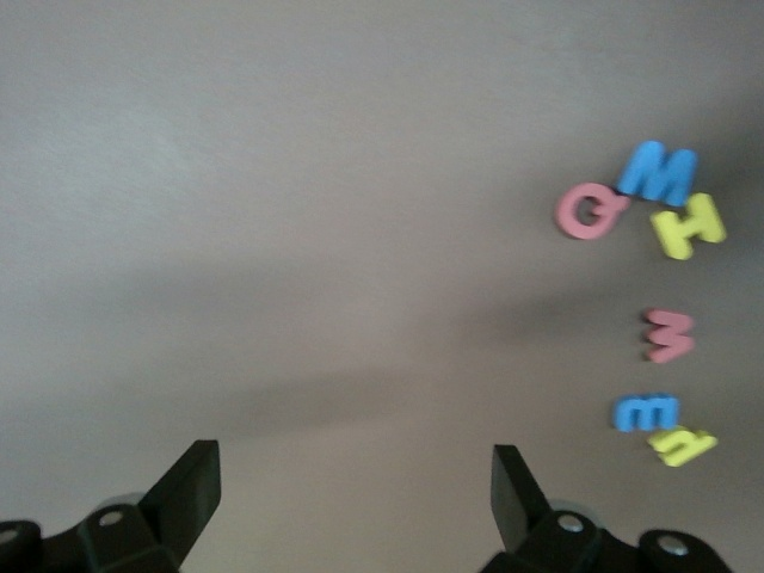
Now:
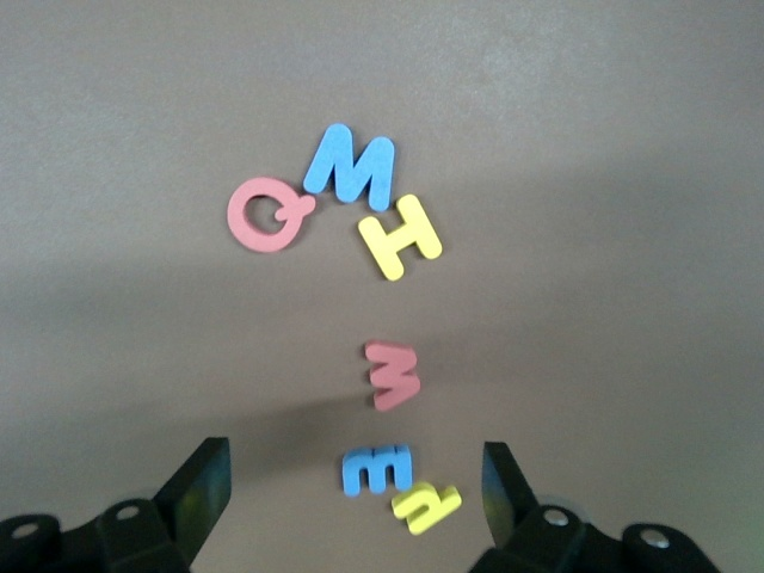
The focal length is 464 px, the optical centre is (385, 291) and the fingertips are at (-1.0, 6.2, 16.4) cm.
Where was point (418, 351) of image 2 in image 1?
[695, 316]
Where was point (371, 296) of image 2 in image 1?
[661, 272]
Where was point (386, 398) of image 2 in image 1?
[661, 353]
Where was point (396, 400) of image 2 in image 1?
[671, 355]
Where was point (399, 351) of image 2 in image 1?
[677, 316]
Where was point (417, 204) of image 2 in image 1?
[706, 201]
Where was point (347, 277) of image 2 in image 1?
[644, 257]
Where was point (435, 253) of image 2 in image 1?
[719, 238]
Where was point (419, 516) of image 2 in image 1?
[677, 451]
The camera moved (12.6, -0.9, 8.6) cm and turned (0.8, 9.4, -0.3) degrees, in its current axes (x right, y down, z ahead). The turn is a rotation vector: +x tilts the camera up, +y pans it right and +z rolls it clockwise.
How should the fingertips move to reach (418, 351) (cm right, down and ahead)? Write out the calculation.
In image 1: (695, 316)
Lens distortion: small
Without the rotation = (695, 316) rotated by (-0.8, -9.4, 0.3) degrees = (595, 321)
Shift in x = 595 − 418 = 177 px
Pixels from centre = 595 − 385 = 210 px
Depth = (focal length × move right − pixels from centre × move ahead) ÷ shift = (464 × 12.6 − 210 × 8.6) ÷ 177 = (5846.4 − 1806) ÷ 177 = 4040.4 ÷ 177 = 22.8 cm
Right of the camera = (x − centre x) × depth ÷ focal length = (418 − 385) × 22.8 ÷ 464 = 1.6 cm
Down from the camera = (y − centre y) × depth ÷ focal length = (351 − 291) × 22.8 ÷ 464 = 2.9 cm
Offset = (right, down, depth) − fingertips = (1.6, 2.9, 22.8) − (-1.0, 6.2, 16.4) = (2.6, -3.3, 6.4) cm
Between the fingers? no
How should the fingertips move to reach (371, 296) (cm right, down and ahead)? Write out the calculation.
In image 1: (661, 272)
Lens distortion: small
Without the rotation = (661, 272) rotated by (-0.8, -9.4, 0.3) degrees = (566, 281)
Shift in x = 566 − 371 = 195 px
Pixels from centre = 566 − 385 = 181 px
Depth = (focal length × move right − pixels from centre × move ahead) ÷ shift = (464 × 12.6 − 181 × 8.6) ÷ 195 = (5846.4 − 1556.6) ÷ 195 = 4289.8 ÷ 195 = 22.0 cm
Right of the camera = (x − centre x) × depth ÷ focal length = (371 − 385) × 22.0 ÷ 464 = -0.7 cm
Down from the camera = (y − centre y) × depth ÷ focal length = (296 − 291) × 22.0 ÷ 464 = 0.2 cm
Offset = (right, down, depth) − fingertips = (-0.7, 0.2, 22.0) − (-1.0, 6.2, 16.4) = (0.3, -6.0, 5.6) cm
Between the fingers? no
